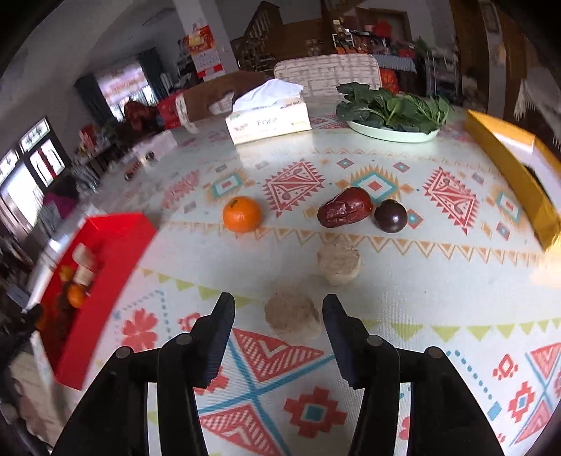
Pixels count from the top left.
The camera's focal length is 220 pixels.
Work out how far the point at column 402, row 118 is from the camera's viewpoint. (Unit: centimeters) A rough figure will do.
23 cm
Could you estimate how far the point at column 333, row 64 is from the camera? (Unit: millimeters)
584 mm
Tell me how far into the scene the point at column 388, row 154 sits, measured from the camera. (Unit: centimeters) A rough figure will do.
24 cm
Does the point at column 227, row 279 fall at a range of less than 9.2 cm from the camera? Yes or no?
No
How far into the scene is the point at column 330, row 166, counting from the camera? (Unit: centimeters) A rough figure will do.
25 cm
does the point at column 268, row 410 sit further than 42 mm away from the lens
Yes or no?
Yes
